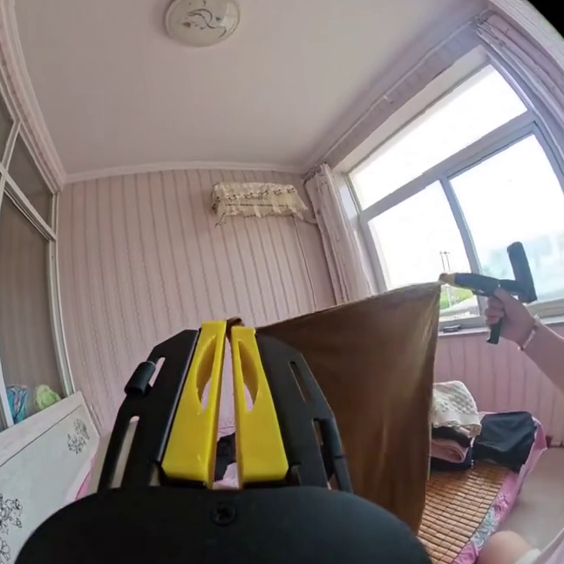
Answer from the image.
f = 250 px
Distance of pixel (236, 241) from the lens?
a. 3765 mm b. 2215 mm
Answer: b
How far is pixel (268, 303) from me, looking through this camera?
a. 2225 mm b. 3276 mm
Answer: a
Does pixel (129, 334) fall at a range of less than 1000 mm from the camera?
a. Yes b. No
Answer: b
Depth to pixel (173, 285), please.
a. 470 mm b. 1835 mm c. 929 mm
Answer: b
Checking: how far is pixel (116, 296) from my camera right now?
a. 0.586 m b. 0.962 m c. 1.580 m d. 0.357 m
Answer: c
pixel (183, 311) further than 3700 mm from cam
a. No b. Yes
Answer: a
